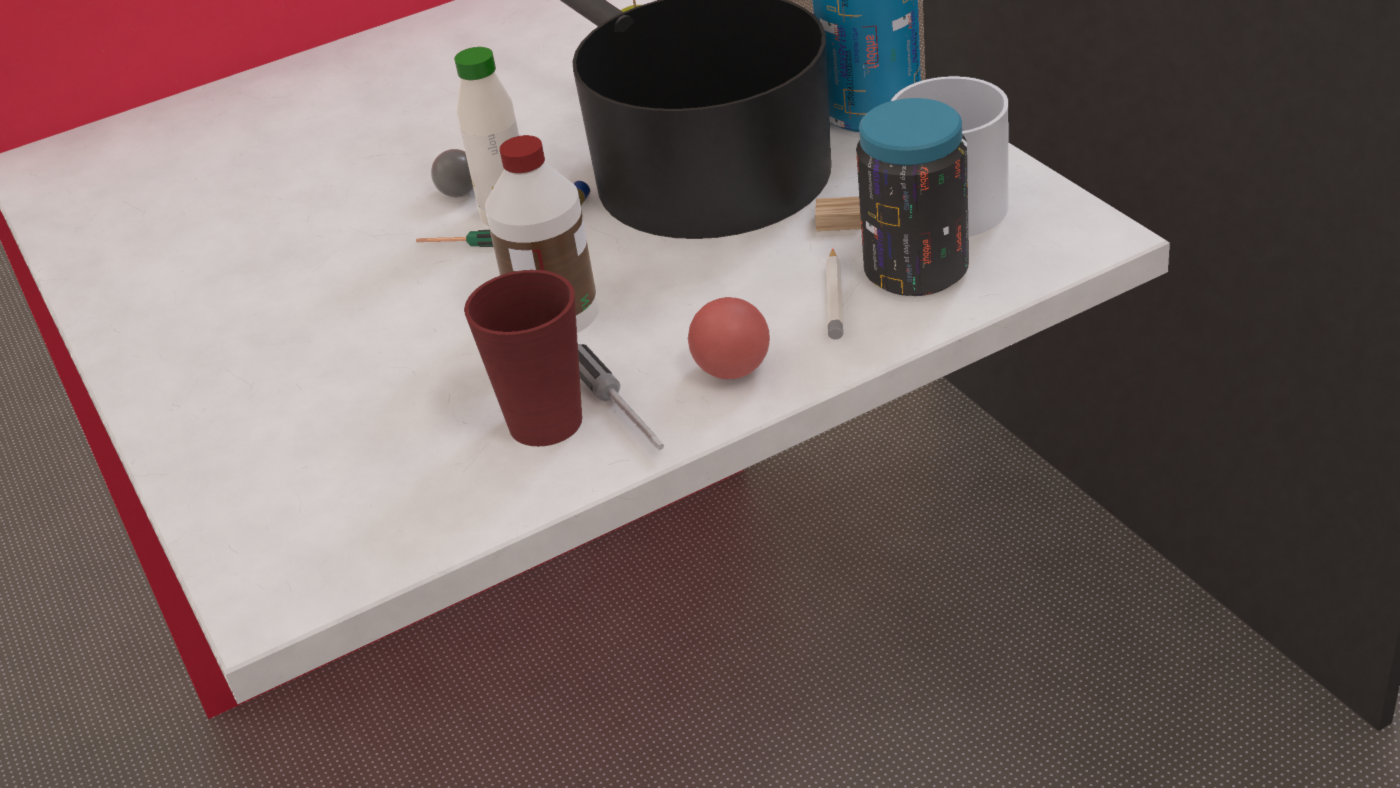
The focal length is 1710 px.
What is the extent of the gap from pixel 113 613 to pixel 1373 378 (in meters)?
1.546

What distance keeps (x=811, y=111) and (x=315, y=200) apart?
43.7cm

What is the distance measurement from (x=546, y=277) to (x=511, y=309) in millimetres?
35

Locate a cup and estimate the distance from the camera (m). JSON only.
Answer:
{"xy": [530, 357], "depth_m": 1.096}

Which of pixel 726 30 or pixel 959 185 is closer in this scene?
pixel 959 185

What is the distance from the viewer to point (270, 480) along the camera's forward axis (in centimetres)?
115.7

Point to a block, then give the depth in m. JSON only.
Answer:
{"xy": [837, 213], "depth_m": 1.312}

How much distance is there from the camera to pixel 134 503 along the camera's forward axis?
1841 millimetres

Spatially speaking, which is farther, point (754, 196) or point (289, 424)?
point (754, 196)

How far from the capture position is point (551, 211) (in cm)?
119.0

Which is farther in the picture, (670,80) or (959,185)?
(670,80)

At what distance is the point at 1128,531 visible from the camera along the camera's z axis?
211.7cm

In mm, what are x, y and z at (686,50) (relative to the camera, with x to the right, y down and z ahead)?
(-11, -290, 1442)

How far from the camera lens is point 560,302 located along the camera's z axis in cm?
113.7

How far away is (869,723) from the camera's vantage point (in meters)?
1.924

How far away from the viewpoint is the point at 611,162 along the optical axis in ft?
4.355

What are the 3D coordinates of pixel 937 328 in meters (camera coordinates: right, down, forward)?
(0.168, -0.046, 1.207)

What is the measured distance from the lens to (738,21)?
1423 millimetres

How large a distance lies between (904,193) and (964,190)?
50mm
